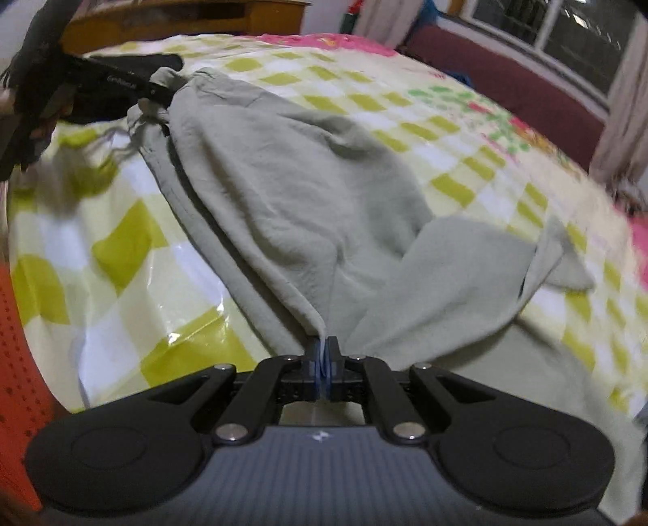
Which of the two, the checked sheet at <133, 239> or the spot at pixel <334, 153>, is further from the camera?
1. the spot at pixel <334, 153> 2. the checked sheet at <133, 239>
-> 1
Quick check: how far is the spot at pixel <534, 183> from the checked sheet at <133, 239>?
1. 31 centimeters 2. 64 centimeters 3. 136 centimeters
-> 2
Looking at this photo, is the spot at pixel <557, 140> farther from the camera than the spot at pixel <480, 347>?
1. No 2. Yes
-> 2
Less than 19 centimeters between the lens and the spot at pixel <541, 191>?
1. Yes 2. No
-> 2
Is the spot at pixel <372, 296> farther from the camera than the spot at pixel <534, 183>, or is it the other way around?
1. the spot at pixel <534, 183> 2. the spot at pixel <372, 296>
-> 1
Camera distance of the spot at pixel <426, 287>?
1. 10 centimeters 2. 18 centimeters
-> 2
